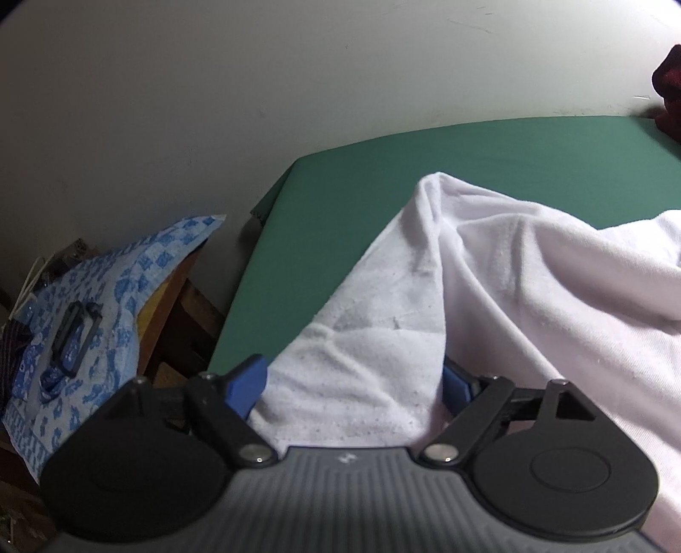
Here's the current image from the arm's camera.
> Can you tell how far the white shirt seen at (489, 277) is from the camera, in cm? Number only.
13.7
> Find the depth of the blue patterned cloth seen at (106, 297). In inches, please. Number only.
13.8
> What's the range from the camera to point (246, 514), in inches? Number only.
1.7
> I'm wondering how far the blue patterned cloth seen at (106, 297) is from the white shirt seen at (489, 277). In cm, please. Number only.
46.4
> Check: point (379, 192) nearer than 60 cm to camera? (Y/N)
Y.
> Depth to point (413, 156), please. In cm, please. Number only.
32.3
